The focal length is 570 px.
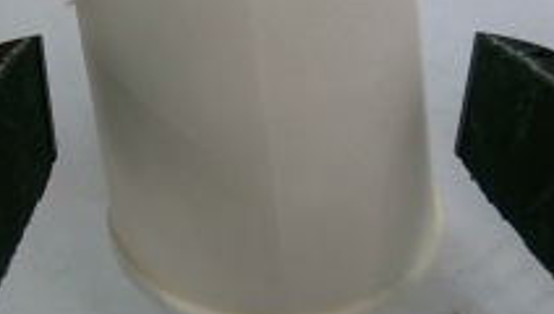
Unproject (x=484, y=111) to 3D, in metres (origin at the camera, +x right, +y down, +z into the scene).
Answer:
(0.037, -0.009, 0.107)

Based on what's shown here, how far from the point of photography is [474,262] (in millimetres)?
222

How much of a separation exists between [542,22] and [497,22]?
0.03 meters

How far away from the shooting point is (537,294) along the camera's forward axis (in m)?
0.21

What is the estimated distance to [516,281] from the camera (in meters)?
0.22

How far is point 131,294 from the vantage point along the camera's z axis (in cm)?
20.8

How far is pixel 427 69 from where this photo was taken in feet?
1.05

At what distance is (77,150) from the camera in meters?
0.27

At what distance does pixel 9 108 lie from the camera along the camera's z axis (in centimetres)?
8.7

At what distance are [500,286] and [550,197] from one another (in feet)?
0.44

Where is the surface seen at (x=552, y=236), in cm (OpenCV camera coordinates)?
(4.2, 1.2, 9.4)

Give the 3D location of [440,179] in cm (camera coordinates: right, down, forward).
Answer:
(6.9, 0.9, 25.4)

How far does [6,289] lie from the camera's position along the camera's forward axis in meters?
0.21

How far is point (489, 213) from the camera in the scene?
0.789 ft
